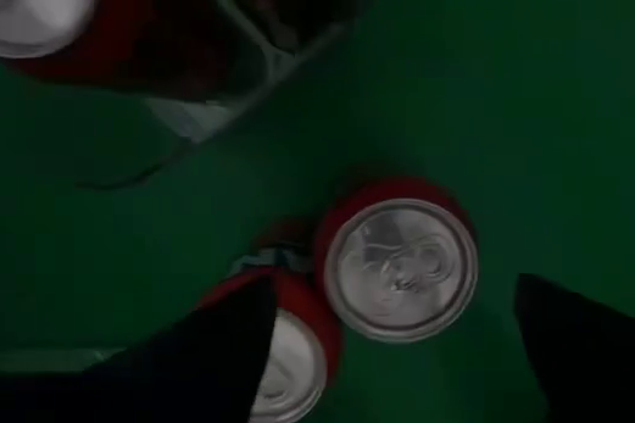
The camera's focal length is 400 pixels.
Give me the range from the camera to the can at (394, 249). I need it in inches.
around 5.6 in
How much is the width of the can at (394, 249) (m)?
around 0.059 m
